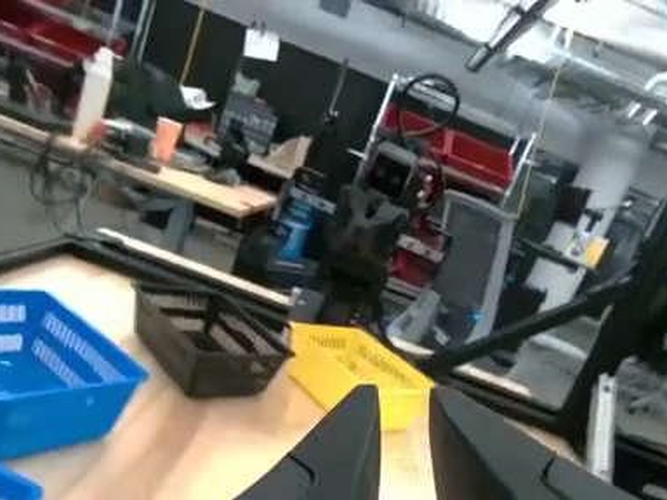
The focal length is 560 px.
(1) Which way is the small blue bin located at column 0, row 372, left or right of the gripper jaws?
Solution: Left, I think.
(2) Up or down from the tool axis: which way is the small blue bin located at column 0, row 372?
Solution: It's down in the gripper's frame.
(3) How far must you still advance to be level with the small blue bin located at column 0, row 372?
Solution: Estimated 29.4 cm.
